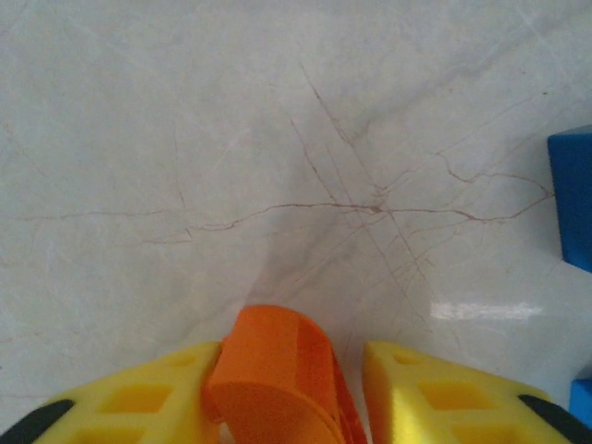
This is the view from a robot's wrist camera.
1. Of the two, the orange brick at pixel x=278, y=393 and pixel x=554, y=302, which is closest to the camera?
Should be the orange brick at pixel x=278, y=393.
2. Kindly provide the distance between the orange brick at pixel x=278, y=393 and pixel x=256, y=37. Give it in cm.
Around 7.5 centimeters, point to point.
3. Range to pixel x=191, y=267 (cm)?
Its depth is about 9.3 centimeters.
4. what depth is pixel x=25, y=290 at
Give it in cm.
Roughly 9.7 centimeters.
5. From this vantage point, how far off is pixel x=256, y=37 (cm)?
It's roughly 8.1 centimeters from the lens.
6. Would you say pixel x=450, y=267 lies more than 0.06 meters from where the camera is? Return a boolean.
True
